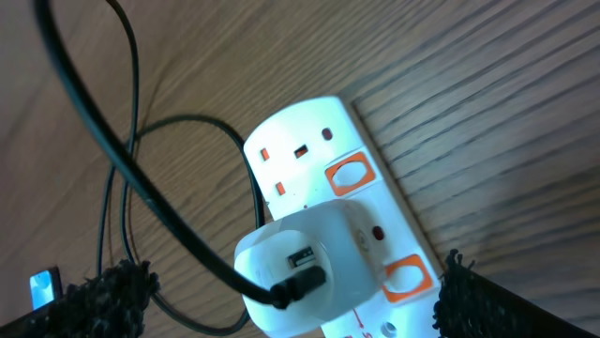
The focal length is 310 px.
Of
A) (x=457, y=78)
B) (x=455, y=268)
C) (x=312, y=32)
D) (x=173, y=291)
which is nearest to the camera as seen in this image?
(x=455, y=268)

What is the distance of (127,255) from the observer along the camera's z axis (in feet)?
0.957

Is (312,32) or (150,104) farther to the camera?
(150,104)

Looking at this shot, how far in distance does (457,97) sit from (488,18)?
0.038 meters

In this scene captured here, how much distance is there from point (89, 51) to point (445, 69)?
36.4 cm

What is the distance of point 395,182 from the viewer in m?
0.164

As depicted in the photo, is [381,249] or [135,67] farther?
[135,67]

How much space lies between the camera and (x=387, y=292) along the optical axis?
0.141 m

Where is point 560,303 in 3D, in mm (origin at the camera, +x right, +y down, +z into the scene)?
(112, 58, 129)

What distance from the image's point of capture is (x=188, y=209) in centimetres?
25.2

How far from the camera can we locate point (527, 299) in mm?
135

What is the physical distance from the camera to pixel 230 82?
0.226m

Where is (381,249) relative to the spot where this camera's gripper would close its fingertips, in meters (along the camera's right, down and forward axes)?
(0.040, 0.003, 0.048)

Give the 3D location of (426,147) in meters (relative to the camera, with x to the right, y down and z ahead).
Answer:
(0.066, -0.010, 0.156)

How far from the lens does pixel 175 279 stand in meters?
0.262

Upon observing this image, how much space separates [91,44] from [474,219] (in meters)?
0.396

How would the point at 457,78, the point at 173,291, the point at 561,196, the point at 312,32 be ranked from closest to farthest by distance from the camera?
the point at 561,196 → the point at 457,78 → the point at 312,32 → the point at 173,291

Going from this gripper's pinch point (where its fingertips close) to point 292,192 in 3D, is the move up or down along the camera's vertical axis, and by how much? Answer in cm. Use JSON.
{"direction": "up", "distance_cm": 2.2}

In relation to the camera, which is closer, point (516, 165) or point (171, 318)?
point (516, 165)

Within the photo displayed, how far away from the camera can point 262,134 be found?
0.178 meters

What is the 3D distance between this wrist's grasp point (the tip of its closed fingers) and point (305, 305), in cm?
3.6

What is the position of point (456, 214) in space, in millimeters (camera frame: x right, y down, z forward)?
(78, 23, 149)

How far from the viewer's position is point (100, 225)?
0.318 metres

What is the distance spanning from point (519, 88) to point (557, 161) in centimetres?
3.5

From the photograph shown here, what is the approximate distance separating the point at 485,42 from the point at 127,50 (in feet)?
0.995

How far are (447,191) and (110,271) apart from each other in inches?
5.68

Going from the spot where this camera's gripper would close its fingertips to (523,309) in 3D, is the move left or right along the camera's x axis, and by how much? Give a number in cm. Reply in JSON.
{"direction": "right", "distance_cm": 4.9}
